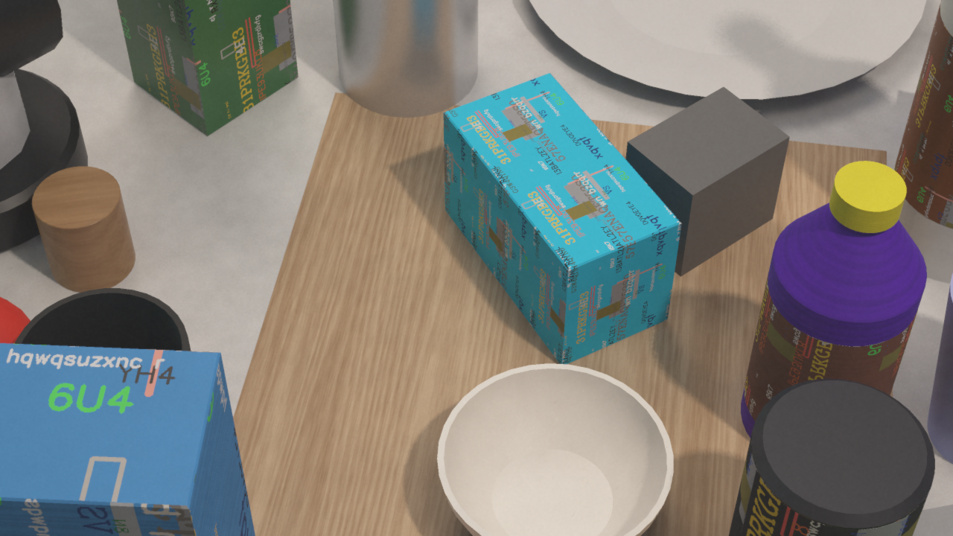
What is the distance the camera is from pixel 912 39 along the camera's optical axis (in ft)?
3.219

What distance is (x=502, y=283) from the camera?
842 mm

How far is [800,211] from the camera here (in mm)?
883

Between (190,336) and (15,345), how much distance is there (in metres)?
0.274

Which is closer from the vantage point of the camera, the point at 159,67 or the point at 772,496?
the point at 772,496

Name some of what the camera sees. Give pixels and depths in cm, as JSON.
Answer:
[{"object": "cylinder", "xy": [84, 228], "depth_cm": 80.7}, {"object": "bottle", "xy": [838, 292], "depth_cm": 68.1}]

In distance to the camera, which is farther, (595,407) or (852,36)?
(852,36)

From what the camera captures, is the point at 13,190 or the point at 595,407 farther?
the point at 13,190

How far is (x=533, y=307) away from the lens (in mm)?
814

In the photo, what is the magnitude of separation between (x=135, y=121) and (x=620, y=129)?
28.4cm

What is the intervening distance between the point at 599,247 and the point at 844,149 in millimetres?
224

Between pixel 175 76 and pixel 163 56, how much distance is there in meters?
0.013

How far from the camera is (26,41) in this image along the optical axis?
806 millimetres

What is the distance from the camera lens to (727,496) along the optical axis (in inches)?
29.85

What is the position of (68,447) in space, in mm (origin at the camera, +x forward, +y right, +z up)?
(522, -134, -59)

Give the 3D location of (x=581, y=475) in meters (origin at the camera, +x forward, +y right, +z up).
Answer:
(0.761, 0.050, -0.099)

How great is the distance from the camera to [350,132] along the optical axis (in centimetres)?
92.4

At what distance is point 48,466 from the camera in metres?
0.517
